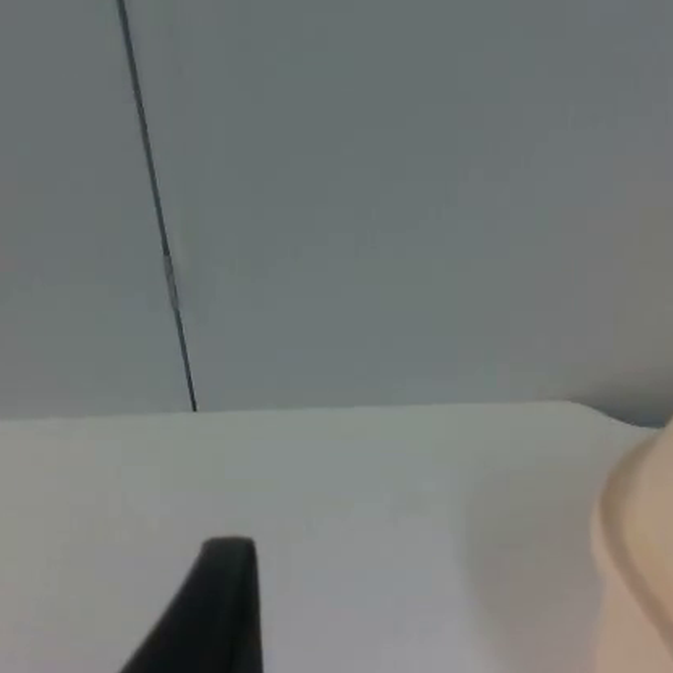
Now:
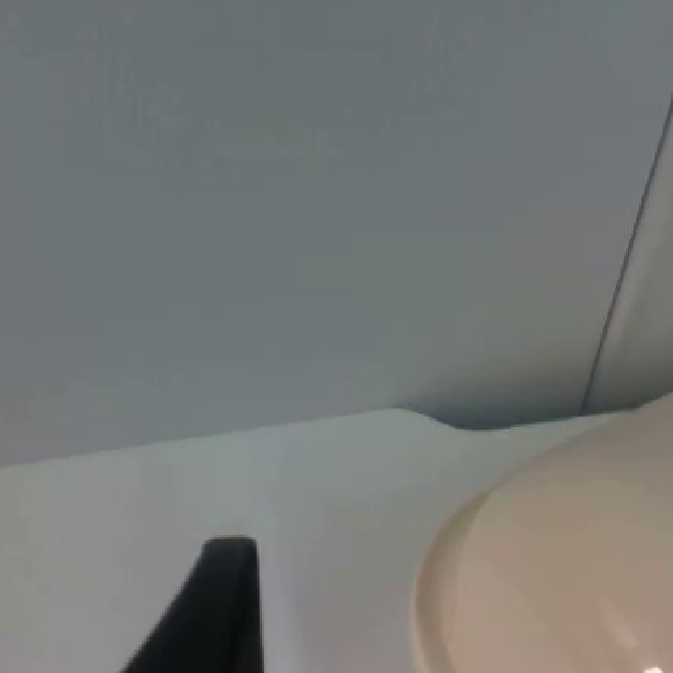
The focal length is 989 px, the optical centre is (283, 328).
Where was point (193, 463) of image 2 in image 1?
[378, 425]
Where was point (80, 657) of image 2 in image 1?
[277, 565]
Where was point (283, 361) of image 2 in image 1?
[469, 338]
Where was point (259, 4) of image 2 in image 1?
[501, 4]
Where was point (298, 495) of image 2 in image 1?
[472, 460]
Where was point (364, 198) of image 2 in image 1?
[564, 186]
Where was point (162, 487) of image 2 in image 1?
[350, 442]
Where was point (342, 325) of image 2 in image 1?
[526, 309]
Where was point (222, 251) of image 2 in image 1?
[433, 225]
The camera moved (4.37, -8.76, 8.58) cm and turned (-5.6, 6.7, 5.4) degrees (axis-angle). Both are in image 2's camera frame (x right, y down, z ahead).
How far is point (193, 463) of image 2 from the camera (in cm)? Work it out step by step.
Same point in image 1: (378, 425)
Lens distortion: small
With the camera's turn undone = (378, 425) rotated by (5.6, -6.7, -5.4) degrees = (266, 324)
Parallax in y = 324 - 463 = -139 px
Pixels from centre = 324 - 328 = -4 px
Depth = (focal length * move down - pixels from centre * move ahead) / parallax = (989 * (-8.76) - (-4) * 8.58) / (-139) = (-8663.64 - (-34.32)) / (-139) = -8629.32 / (-139) = 62.1 cm
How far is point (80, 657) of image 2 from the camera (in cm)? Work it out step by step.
Same point in image 1: (277, 565)
Lens distortion: small
With the camera's turn undone = (277, 565) rotated by (5.6, -6.7, -5.4) degrees = (180, 471)
Parallax in y = 471 - 657 = -186 px
Pixels from centre = 471 - 328 = 143 px
Depth = (focal length * move down - pixels from centre * move ahead) / parallax = (989 * (-8.76) - 143 * 8.58) / (-186) = (-8663.64 - 1226.94) / (-186) = -9890.58 / (-186) = 53.2 cm
